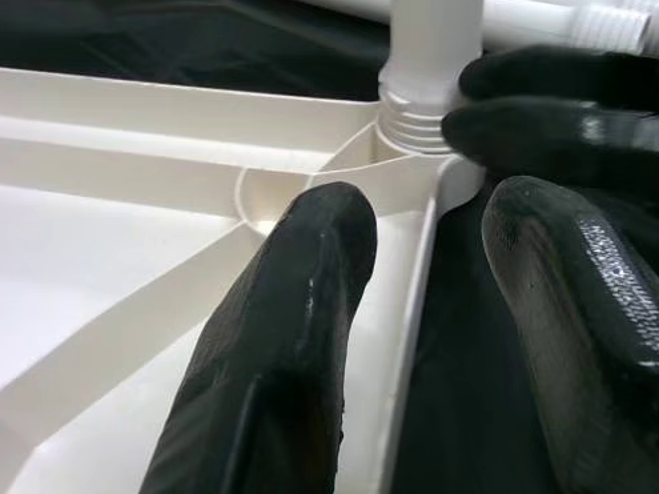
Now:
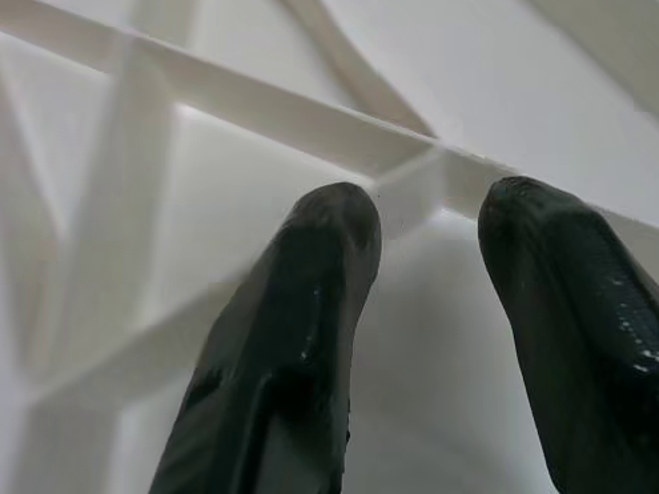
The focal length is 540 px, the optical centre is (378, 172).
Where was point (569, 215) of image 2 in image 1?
on the gripper
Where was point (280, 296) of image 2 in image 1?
on the gripper
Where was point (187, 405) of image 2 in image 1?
on the gripper
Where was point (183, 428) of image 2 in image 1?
on the gripper
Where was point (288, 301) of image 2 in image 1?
on the gripper
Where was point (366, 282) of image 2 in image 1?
on the gripper
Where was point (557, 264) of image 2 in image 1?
on the gripper
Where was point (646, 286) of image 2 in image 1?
on the gripper
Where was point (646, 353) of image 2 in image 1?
on the gripper
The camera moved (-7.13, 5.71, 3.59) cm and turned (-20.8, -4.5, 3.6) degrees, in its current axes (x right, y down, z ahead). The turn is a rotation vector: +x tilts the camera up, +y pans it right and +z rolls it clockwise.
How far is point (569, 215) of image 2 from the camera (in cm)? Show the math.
In image 1: it moves with the camera, so can't triangulate
Depth ≈ 7.4 cm
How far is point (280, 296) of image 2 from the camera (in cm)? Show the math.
In image 1: it moves with the camera, so can't triangulate
Depth ≈ 6.3 cm
